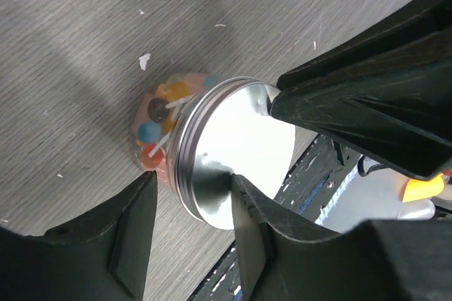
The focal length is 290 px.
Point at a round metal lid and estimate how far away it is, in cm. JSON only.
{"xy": [229, 141], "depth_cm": 14.3}
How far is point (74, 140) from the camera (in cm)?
16.2
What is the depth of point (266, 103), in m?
0.153
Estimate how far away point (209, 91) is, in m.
0.144
